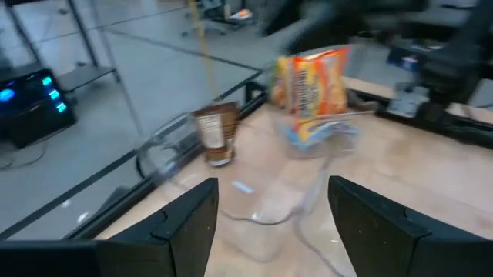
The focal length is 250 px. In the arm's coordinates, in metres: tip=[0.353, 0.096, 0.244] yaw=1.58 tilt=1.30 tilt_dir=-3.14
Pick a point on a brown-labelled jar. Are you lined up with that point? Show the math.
Brown-labelled jar: at (216, 133)
Going straight down, the gripper lands: below the image
Gap right in the image ≈ -0.062 m
Gap up in the image ≈ 0.272 m
Image right, in the arm's axes = (cos(yaw), sin(yaw)) = (cos(1.58), sin(1.58)) = (-0.009, 1.000)
Image up, in the arm's axes = (-sin(yaw), cos(yaw)) = (-1.000, -0.009)
Move = gap right × image right + gap up × image up = -0.062 × (-0.009, 1.000) + 0.272 × (-1.000, -0.009) = (-0.271, -0.064) m
New position = tip + move = (0.353, 0.096) + (-0.271, -0.064) = (0.082, 0.032) m
Length of the move = √((-0.271)² + (-0.064)²) = 0.278 m
Lined up (within 0.02 m)? 0.278 ≥ 0.02, so no
